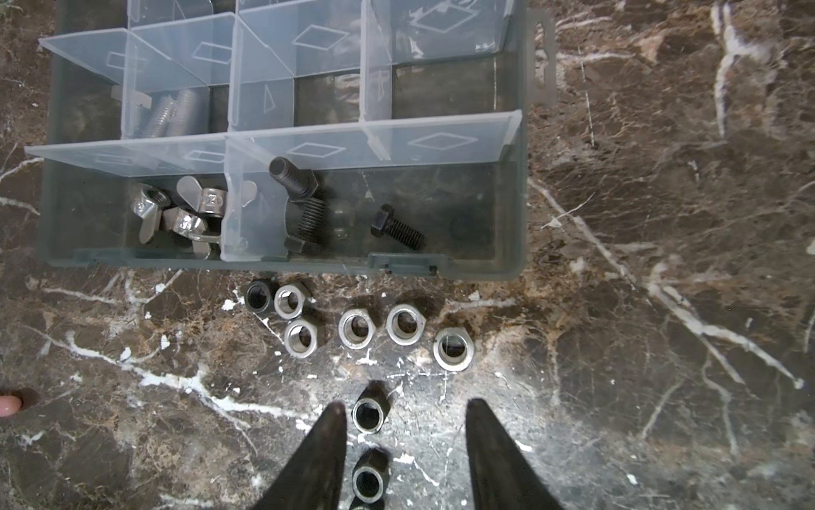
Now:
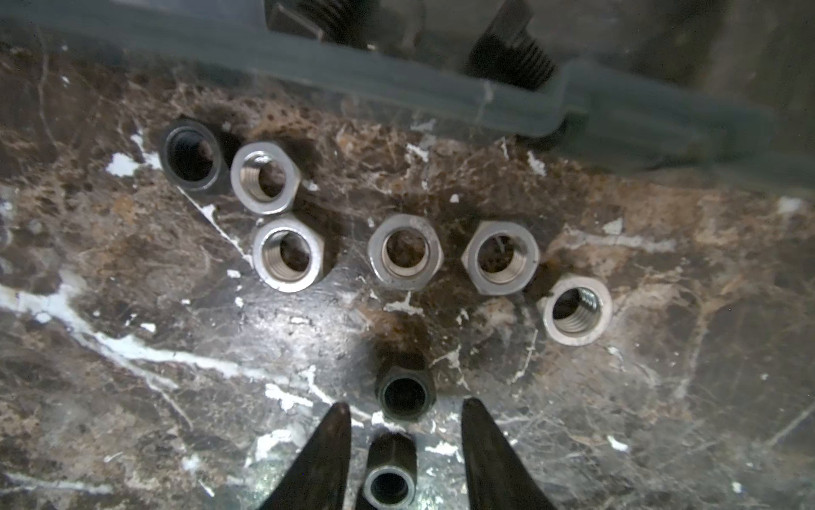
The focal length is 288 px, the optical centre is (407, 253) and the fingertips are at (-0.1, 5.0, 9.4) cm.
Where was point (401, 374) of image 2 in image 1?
[363, 401]
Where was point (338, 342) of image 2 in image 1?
[333, 387]
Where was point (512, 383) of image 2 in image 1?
[439, 404]
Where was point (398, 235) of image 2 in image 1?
[356, 319]
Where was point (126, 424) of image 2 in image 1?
[223, 455]
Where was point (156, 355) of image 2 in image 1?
[239, 407]
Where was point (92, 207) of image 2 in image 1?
[214, 327]
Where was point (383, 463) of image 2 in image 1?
[361, 465]
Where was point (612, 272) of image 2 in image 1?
[482, 322]
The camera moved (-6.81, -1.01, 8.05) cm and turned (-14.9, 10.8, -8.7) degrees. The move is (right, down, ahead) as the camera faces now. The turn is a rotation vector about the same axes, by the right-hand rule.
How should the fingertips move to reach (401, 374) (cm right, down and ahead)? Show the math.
Match in image 1: (363, 401)
Lens distortion: small
Corrected for the turn = (363, 401) rotated by (14.9, -10.8, 8.7) degrees = (296, 309)
Shift in x = 296 - 401 = -105 px
Pixels from centre = 296 - 407 = -111 px
Depth = (focal length * move right - pixels from centre * move ahead) / shift = (288 * (-6.81) - (-111) * 8.05) / (-105) = (-1961.28 - (-893.55)) / (-105) = -1067.73 / (-105) = 10.2 cm
Right of the camera ~ -0.2 cm
Down from the camera ~ 4.0 cm
Offset = (right, down, depth) - fingertips = (-0.2, 4.0, 10.2) - (-0.1, 5.0, 9.4) = (-0.1, -1.0, 0.8) cm
Between the fingers? maybe
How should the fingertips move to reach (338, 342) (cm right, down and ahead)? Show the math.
Match in image 1: (333, 387)
Lens distortion: small
Corrected for the turn = (333, 387) rotated by (14.9, -10.8, 8.7) degrees = (266, 294)
Shift in x = 266 - 338 = -72 px
Pixels from centre = 266 - 407 = -141 px
Depth = (focal length * move right - pixels from centre * move ahead) / shift = (288 * (-6.81) - (-141) * 8.05) / (-72) = (-1961.28 - (-1135.05)) / (-72) = -826.23 / (-72) = 11.5 cm
Right of the camera ~ -2.7 cm
Down from the camera ~ 3.3 cm
Offset = (right, down, depth) - fingertips = (-2.7, 3.3, 11.5) - (-0.1, 5.0, 9.4) = (-2.6, -1.7, 2.1) cm
Between the fingers? no
